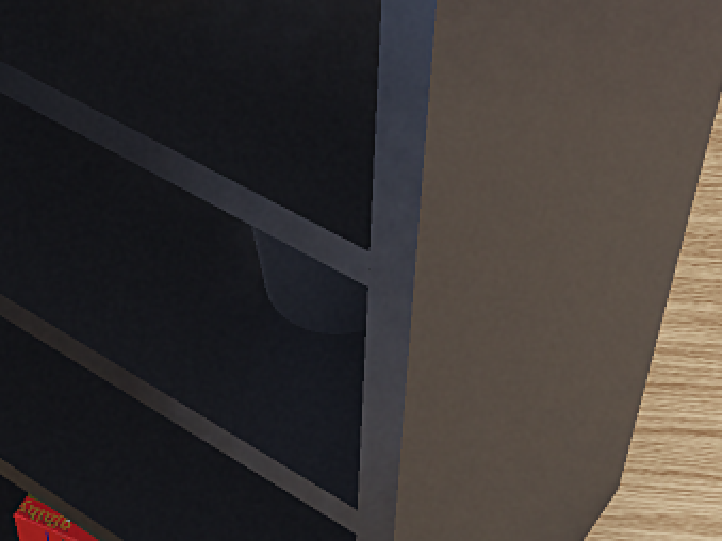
(1) is the surface at (601, 424) more distant from the lens than the surface at (648, 11)
True or false?
Solution: true
(2) What's the spatial distance between the surface at (678, 316) and the surface at (284, 5) (centimeters)? No need to be exact.
Solution: My estimate is 61 centimeters.
(3) distance from camera to the surface at (290, 531) (centimeters)? No need to be exact.
Solution: It's about 81 centimeters away.
(4) Which is at a greater distance from the camera, the surface at (248, 39) or the surface at (678, 316)?
Solution: The surface at (678, 316), it's more distant.
(5) I need to know if the surface at (43, 535) is closer than 70 centimeters to the camera. True or false?
Solution: false
(6) What depth does the camera see the surface at (284, 5) at (centimeters)? No need to be exact.
Solution: It's 60 centimeters away.
